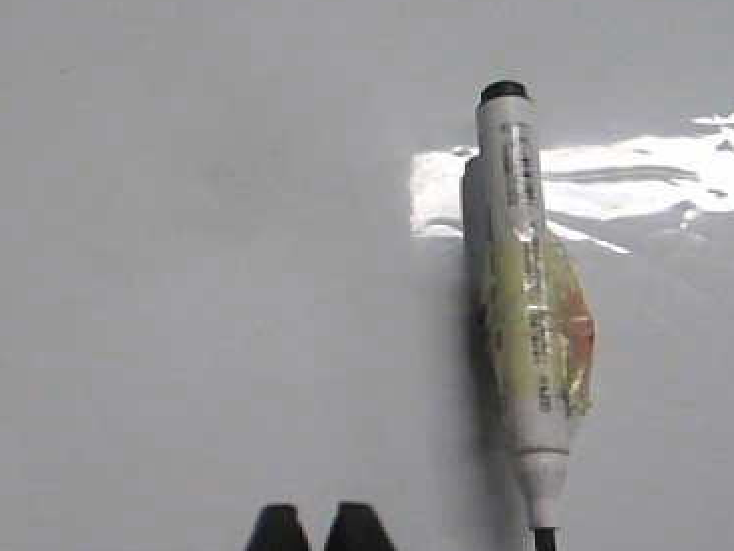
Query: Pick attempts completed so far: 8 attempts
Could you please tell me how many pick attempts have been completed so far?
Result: 8 attempts
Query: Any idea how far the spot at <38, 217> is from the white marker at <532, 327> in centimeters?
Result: ~14.7cm
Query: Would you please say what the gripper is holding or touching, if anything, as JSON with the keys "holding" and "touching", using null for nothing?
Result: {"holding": null, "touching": null}
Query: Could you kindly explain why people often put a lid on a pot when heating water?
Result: A lid keeps heat in, so the water boils sooner and less energy is used.
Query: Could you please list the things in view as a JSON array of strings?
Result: ["white marker with a black end", "yellowish and red wrapping around the marker", "grey surface", "dark gripper fingertips"]
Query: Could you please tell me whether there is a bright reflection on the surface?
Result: Yes, there is.
